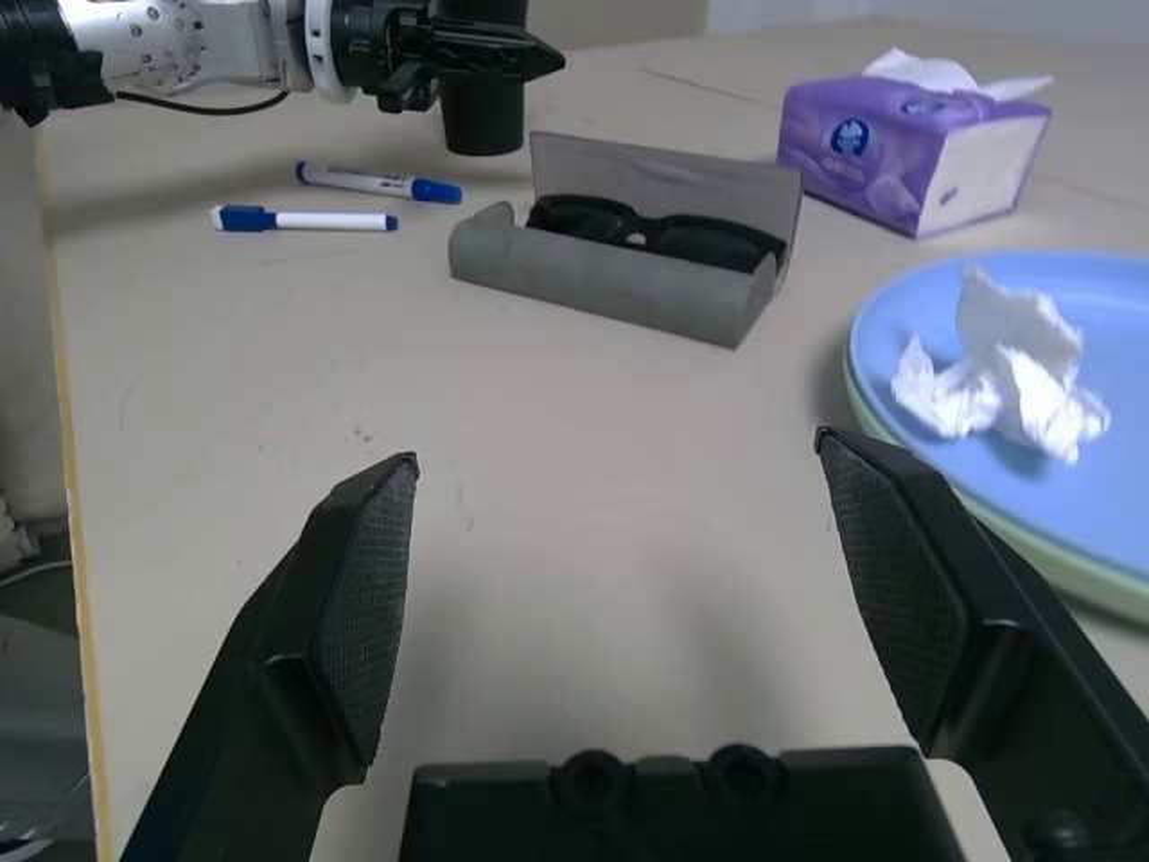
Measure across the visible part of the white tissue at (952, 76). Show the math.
Real span ≈ 10.3 cm
Edge pixels: (873, 62), (1035, 91)
Span in pixels = sqrt((1035 - 873)^2 + (91 - 62)^2) = 165 px
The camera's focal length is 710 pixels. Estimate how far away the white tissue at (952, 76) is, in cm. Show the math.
Distance = focal length * real span / span in pixels = 710 * 10.3 / 165 = 44.3 cm
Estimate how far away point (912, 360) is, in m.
0.253
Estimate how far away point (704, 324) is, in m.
0.311
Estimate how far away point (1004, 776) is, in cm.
7.9
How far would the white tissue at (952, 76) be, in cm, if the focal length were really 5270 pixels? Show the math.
Distance = focal length * real span / span in pixels = 5270 * 10.3 / 165 = 329.0 cm
